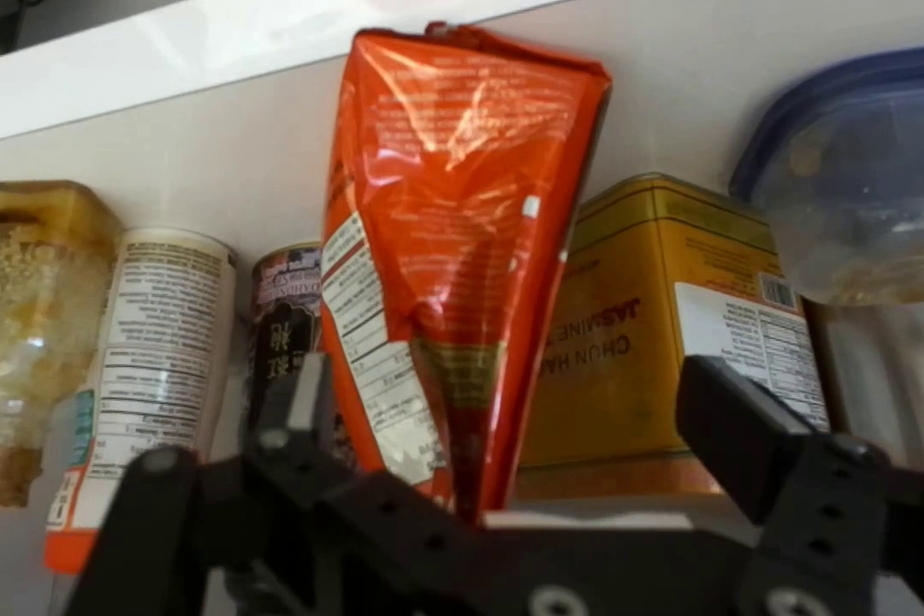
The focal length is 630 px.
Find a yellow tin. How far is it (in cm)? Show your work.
Position in the image: (631, 367)
Endpoints: (622, 182), (676, 452)
Size in pixels = √((676 - 622)² + (452 - 182)²) = 275 px
True size ≈ 9.5 cm
Depth = focal length × true size / size in pixels = 630 × 9.5 / 275 = 21.8 cm
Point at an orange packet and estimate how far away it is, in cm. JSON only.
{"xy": [464, 188], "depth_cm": 15.4}
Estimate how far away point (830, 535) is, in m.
0.086
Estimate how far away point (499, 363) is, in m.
0.147
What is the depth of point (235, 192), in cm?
24.2
